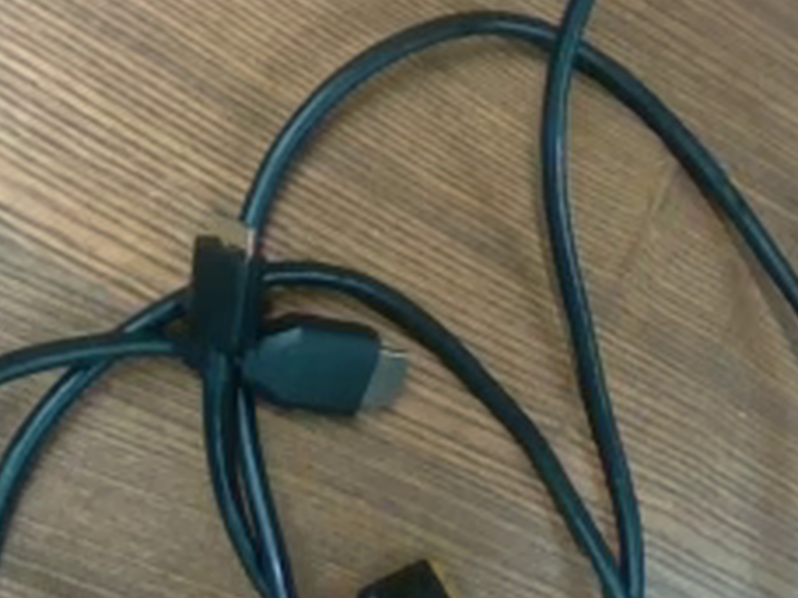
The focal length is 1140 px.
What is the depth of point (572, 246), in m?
0.280
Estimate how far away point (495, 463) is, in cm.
28.1
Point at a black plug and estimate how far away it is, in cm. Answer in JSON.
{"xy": [323, 368], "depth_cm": 25.0}
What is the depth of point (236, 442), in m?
0.255
